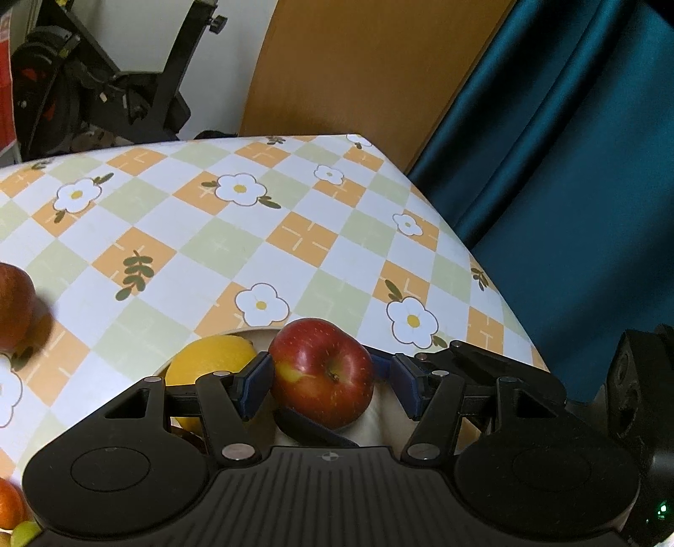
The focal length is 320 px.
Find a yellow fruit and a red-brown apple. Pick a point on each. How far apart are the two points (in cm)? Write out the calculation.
Yellow fruit: pixel (221, 352), depth: about 15.0 cm
Red-brown apple: pixel (324, 373), depth: about 15.1 cm
Offset in the image plane: about 5.3 cm
Depth offset = 15.1 - 15.0 = 0.1 cm
Straight-line distance = sqrt(offset in the image plane^2 + depth offset^2) = sqrt(5.3^2 + 0.1^2) = 5.3 cm
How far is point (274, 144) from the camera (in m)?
0.385
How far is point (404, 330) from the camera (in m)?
0.272
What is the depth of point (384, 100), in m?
0.431
